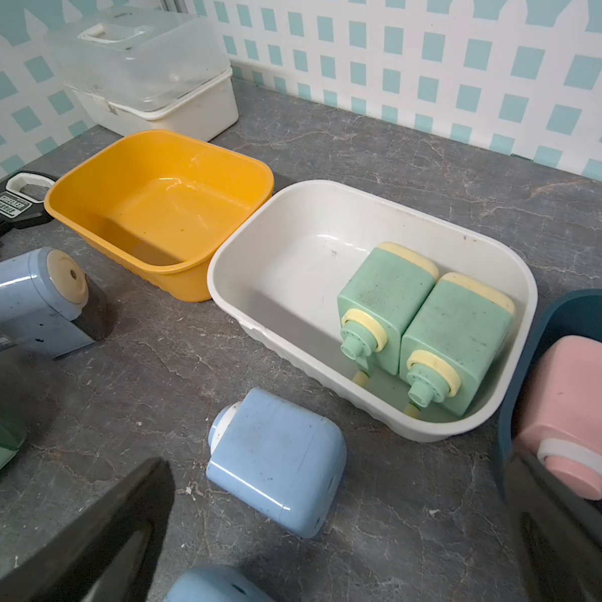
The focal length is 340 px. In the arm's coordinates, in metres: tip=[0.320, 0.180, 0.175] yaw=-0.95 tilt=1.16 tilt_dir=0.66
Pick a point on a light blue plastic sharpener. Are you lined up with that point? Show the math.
Light blue plastic sharpener: pixel (276, 446)
Going straight down, the gripper lands at: (355, 548)
Offset right in the picture ≈ -0.040 m
Offset up in the picture ≈ 0.036 m
Picture right, in the arm's axes = (cos(yaw), sin(yaw)) = (cos(-0.95), sin(-0.95)) = (0.582, -0.813)
Picture up, in the arm's axes = (-sin(yaw), cos(yaw)) = (0.813, 0.582)
Move = offset right * picture right + offset up * picture up = -0.040 * (0.582, -0.813) + 0.036 * (0.813, 0.582) = (0.006, 0.053) m
Goal = tip + move = (0.320, 0.180) + (0.006, 0.053) = (0.326, 0.233) m
Length of the move = sqrt(0.006^2 + 0.053^2) = 0.053 m
Lined up (within 0.02 m)? 0.053 >= 0.02, so no
